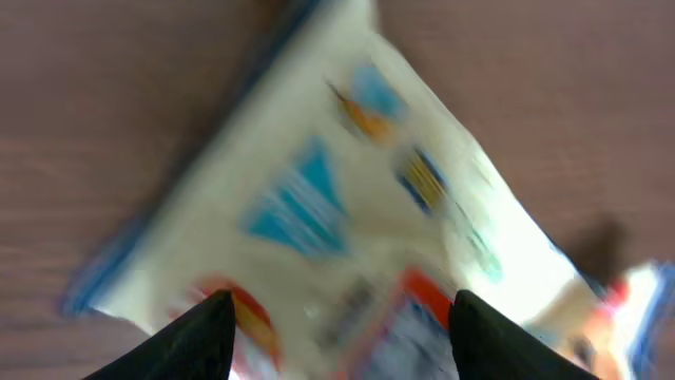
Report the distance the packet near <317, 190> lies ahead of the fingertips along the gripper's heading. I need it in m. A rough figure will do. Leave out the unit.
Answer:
0.05
